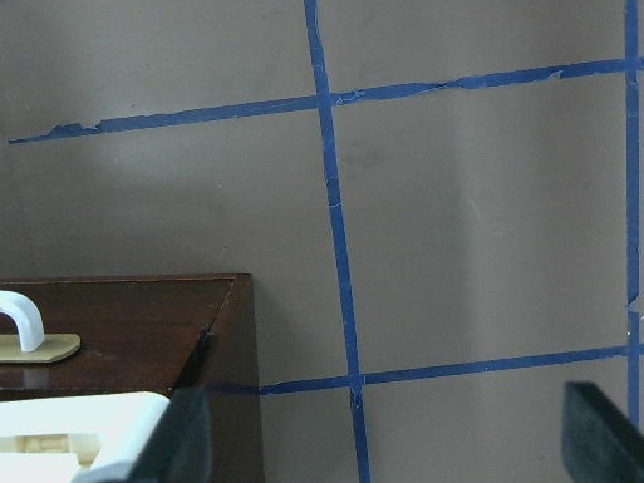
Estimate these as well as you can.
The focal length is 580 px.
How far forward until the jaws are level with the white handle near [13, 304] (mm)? 147 millimeters
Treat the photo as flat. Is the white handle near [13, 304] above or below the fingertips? above
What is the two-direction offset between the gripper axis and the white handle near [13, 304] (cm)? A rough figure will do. left 18 centimeters, down 2 centimeters
